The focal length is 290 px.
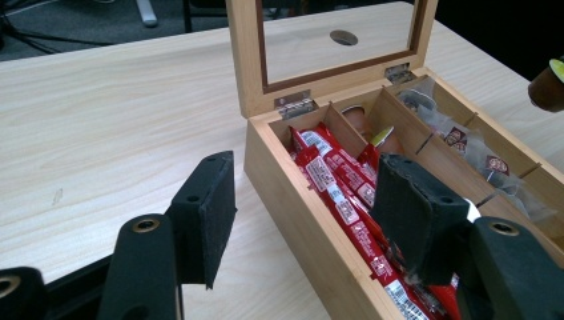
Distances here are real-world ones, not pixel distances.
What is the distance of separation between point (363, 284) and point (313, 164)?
0.089 metres

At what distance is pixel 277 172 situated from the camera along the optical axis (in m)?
0.223

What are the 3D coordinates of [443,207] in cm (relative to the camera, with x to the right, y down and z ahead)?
(4.0, 1.2, 7.1)

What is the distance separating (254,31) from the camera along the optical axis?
20.9 centimetres

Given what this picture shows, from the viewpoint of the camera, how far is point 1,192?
24.6 cm

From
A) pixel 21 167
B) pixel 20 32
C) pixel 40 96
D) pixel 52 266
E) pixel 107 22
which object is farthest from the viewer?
pixel 107 22

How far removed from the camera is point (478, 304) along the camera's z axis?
6.4 centimetres

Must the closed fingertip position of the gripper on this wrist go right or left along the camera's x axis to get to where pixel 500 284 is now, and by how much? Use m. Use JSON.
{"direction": "right", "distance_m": 0.030}

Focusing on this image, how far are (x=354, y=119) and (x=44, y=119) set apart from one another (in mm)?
319

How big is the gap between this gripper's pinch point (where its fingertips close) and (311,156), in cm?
10.9

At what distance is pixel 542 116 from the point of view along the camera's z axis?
0.435 m

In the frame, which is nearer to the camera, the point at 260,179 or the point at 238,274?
the point at 238,274

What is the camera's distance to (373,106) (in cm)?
30.6

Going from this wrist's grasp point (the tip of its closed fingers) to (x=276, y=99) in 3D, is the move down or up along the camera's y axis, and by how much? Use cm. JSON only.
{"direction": "up", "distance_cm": 5.9}

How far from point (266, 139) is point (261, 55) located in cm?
6.4

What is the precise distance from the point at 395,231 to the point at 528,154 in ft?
0.853

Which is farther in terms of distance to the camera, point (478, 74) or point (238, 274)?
point (478, 74)

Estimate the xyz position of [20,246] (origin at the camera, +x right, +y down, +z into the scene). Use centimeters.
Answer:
(-20.3, 6.7, 22.3)

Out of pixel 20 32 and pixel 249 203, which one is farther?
pixel 20 32

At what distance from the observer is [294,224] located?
0.227m

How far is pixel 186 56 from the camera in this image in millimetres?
398

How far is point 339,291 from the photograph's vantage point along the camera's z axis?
195 mm

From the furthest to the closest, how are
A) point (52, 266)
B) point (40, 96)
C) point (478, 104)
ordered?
point (478, 104)
point (40, 96)
point (52, 266)

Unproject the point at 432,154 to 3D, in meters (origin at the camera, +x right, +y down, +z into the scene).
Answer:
(0.140, -0.006, 0.267)

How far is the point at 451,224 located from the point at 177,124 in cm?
30.0

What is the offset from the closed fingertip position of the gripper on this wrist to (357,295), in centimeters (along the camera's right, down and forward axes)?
(3.7, 7.5, 6.3)

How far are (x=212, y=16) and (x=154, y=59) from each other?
3.995 feet
